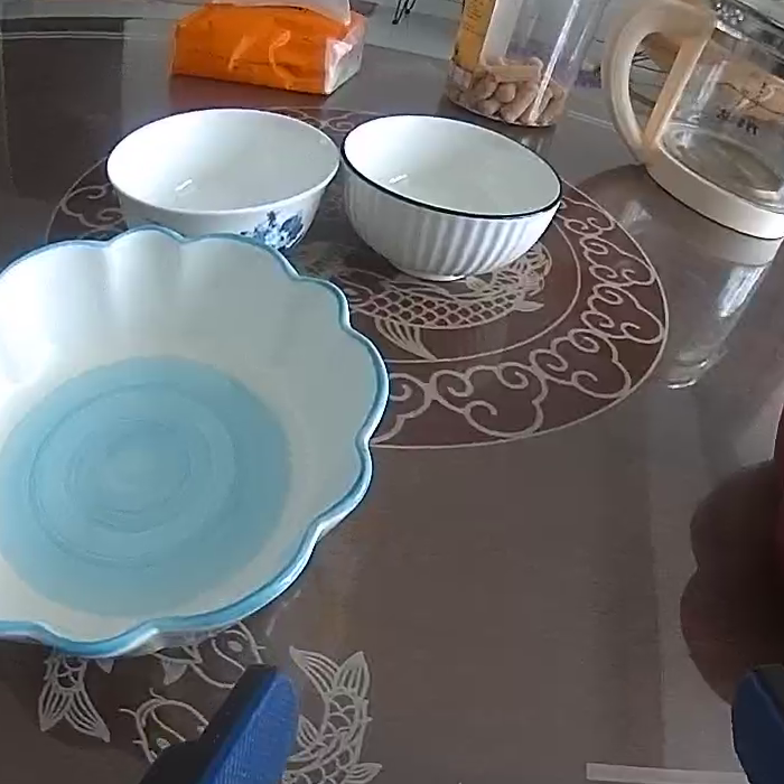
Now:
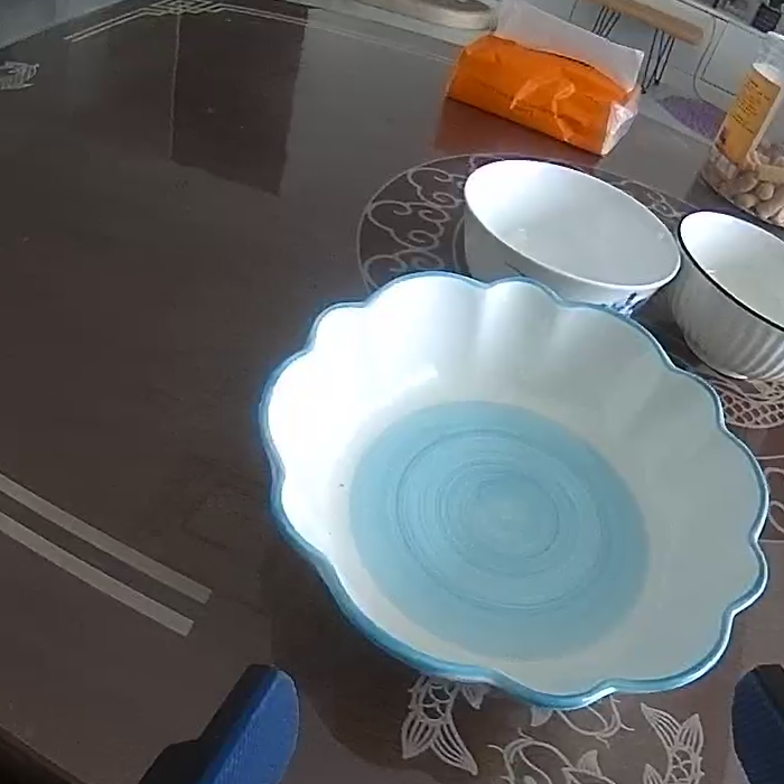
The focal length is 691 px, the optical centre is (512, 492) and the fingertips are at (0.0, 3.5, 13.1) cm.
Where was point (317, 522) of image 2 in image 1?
out of view
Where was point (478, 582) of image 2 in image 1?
[103, 541]
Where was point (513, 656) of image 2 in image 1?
[131, 612]
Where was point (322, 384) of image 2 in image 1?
out of view
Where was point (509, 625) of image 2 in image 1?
[130, 579]
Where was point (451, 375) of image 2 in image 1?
[90, 340]
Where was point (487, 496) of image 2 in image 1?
[118, 453]
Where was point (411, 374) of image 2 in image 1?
[47, 348]
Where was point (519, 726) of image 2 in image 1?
[151, 685]
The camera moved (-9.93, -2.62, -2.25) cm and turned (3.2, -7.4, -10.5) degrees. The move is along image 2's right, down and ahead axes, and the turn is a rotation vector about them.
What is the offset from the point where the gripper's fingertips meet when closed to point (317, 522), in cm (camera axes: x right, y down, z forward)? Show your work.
Same point in image 1: out of view, so can't triangulate
Estimated depth ≈ 21.0 cm
Right of the camera ≈ -6.1 cm
Down from the camera ≈ 0.9 cm
Offset = (right, down, depth) − fingertips = (-6.1, 0.9, 21.0) − (0.0, 3.5, 13.1) = (-6.1, -2.6, 7.9) cm
Would closing now pinch that exact spot? no
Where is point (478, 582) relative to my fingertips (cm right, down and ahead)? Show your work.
Same point in image 1: (103, 541)
Lens distortion: too large to triangulate
Estimated depth ≈ 23.7 cm
Right of the camera = (x − centre x) × depth / focal length = (478 − 512) × 23.7 / 691 = -1.2 cm
Down from the camera = (y − centre y) × depth / focal length = (582 − 492) × 23.7 / 691 = 3.1 cm
Offset = (right, down, depth) − fingertips = (-1.2, 3.1, 23.7) − (0.0, 3.5, 13.1) = (-1.2, -0.4, 10.6) cm
Would closing now pinch that exact spot? no
